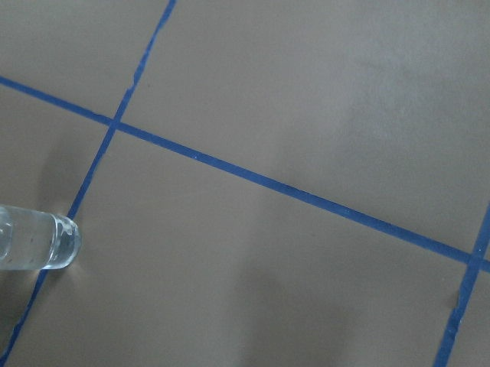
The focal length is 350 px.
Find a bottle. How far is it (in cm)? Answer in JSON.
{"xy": [38, 240], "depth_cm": 34.5}
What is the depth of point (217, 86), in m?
0.402
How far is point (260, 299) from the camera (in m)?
0.349
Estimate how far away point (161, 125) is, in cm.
40.8
